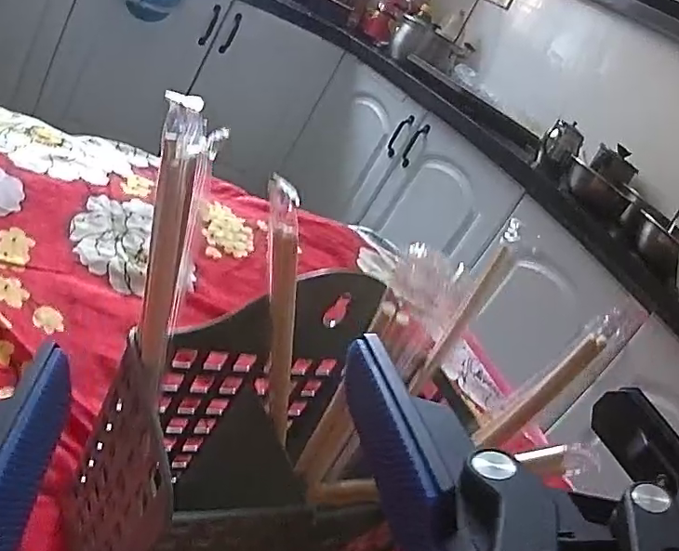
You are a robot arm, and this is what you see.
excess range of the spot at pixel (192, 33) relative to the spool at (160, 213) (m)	Not in the image
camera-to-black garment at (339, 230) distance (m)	Not visible
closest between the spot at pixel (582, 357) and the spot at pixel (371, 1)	spot at pixel (582, 357)
